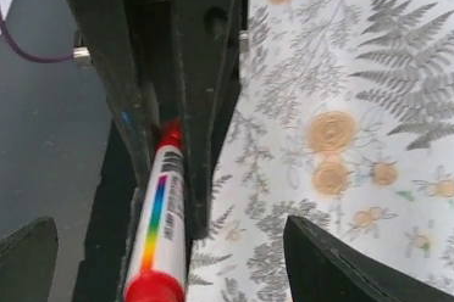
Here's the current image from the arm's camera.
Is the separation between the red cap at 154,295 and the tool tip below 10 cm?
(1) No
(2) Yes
2

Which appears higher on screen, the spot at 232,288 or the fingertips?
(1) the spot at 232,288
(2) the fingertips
2

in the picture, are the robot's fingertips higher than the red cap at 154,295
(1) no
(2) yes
2

